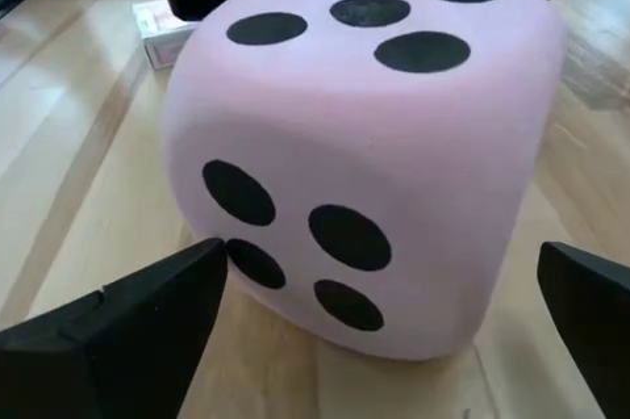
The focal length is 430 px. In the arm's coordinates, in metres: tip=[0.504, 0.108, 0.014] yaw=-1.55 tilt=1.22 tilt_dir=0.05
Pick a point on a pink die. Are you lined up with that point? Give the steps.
Pink die: pixel (361, 95)
Going straight down, the gripper lands at: (386, 256)
Offset right in the picture: about -0.004 m
Offset up in the picture: about -0.007 m, after correcting for the viewing angle (in raw pixels, the point is above the landing spot)
Picture right, in the arm's axes = (cos(yaw), sin(yaw)) = (cos(-1.55), sin(-1.55)) = (0.021, -1.000)
Picture up, in the arm's axes = (-sin(yaw), cos(yaw)) = (1.000, 0.021)
Move = offset right * picture right + offset up * picture up = -0.004 * (0.021, -1.000) + (-0.007) * (1.000, 0.021) = (-0.007, 0.004) m
New position = tip + move = (0.504, 0.108) + (-0.007, 0.004) = (0.497, 0.112) m
Length of the move = sqrt((-0.007)^2 + 0.004^2) = 0.008 m
Lined up (within 0.02 m)? 0.008 < 0.02, so yes
